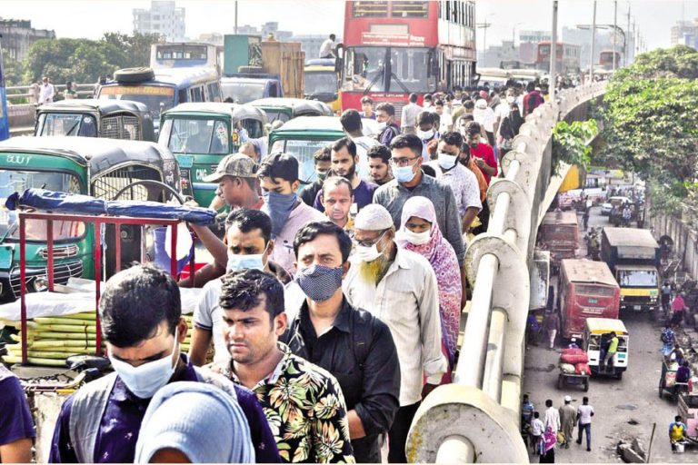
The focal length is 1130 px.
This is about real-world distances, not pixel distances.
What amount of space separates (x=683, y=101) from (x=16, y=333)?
6262 cm

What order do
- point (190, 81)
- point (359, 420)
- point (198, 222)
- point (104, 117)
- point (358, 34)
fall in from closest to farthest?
1. point (359, 420)
2. point (198, 222)
3. point (104, 117)
4. point (190, 81)
5. point (358, 34)

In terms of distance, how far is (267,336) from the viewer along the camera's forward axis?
3.46 m

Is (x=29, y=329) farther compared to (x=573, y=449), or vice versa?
(x=573, y=449)

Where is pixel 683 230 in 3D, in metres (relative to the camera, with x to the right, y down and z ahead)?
(20.37, -0.14, 69.12)

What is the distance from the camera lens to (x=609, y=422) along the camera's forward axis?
1649 inches

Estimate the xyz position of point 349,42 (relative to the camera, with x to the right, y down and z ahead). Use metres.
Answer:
(0.01, -4.58, 27.30)

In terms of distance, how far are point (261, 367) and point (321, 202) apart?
4.05 metres

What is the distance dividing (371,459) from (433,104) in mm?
16841

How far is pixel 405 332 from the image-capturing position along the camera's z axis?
4.98m

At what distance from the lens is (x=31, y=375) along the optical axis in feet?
22.0

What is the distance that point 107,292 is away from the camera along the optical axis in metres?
2.91

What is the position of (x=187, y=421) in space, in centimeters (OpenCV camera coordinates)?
(-32, 37, 223)

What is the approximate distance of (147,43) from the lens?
53.6m

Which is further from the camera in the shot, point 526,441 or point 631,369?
point 631,369

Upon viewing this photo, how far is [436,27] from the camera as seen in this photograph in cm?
2723

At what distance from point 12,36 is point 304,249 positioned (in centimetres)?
6709

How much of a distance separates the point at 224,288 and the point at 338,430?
560 mm

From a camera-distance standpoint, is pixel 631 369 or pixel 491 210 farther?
pixel 631 369

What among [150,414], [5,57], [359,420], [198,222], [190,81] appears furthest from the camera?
[5,57]

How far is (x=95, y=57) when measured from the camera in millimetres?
49344

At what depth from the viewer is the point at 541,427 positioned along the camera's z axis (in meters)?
32.5

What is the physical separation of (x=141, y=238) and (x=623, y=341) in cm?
3819
